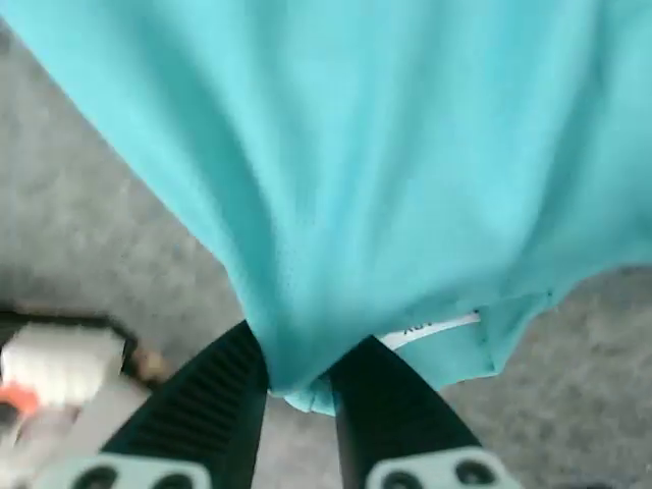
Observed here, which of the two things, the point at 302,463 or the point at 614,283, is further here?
the point at 302,463

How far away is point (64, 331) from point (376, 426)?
178 millimetres

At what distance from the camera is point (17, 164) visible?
0.157m

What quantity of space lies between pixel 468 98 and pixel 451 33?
0.048 feet

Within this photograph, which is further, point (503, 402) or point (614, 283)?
point (503, 402)

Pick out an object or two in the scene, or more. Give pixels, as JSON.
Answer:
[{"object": "white label", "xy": [428, 326]}]

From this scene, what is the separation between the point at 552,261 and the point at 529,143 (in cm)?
3.4

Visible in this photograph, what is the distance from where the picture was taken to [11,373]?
212 millimetres

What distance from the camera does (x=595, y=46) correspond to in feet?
0.313

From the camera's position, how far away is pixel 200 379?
9.6 centimetres

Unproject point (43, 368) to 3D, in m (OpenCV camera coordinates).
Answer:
(-0.131, 0.055, 0.206)

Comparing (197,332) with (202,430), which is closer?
(202,430)

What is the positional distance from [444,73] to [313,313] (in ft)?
0.225

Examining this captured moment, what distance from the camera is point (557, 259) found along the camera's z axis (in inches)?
4.74

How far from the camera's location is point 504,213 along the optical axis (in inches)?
4.53

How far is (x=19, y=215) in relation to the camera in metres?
0.173

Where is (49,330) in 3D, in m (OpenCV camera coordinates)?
(-0.131, 0.039, 0.210)

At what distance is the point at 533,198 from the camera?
11.2 cm
